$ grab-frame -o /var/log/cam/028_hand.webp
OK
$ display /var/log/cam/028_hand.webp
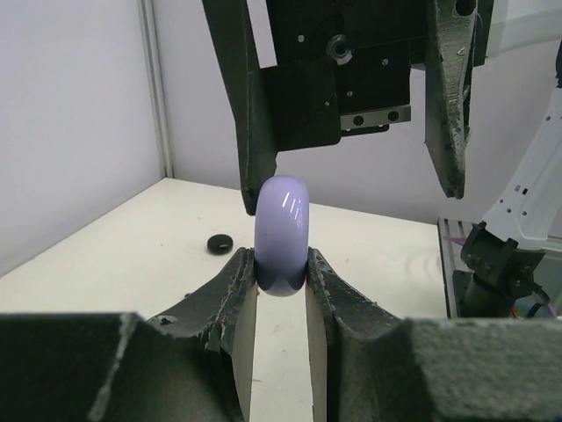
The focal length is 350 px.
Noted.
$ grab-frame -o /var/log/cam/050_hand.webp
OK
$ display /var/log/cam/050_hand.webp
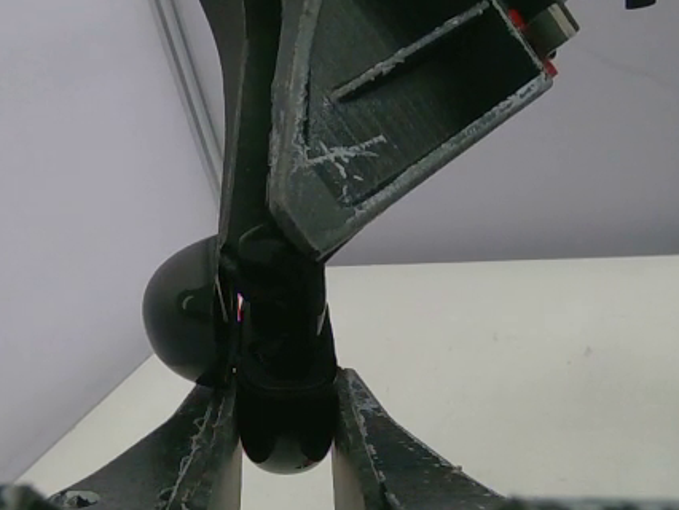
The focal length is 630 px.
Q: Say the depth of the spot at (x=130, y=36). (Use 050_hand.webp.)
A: Around 84.9 cm.
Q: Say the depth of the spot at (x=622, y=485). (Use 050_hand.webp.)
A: It's 45.9 cm away.
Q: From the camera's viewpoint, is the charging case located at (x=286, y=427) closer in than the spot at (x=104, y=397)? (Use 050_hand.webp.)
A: yep
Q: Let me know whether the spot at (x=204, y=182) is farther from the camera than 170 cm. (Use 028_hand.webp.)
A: nope
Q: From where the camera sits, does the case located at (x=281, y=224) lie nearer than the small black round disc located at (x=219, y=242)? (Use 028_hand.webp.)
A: yep
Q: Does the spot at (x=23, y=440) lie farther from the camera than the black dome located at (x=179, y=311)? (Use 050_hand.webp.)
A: yep
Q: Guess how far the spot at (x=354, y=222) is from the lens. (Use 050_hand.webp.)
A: Approximately 11.9 cm.
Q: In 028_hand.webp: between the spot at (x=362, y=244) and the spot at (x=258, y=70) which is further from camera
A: I think the spot at (x=362, y=244).
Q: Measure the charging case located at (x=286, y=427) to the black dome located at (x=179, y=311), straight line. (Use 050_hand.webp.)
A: roughly 3.1 cm
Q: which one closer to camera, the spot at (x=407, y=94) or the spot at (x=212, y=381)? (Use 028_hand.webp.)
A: Should be the spot at (x=212, y=381).
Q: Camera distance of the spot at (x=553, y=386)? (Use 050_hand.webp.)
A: Depth: 57.8 cm.
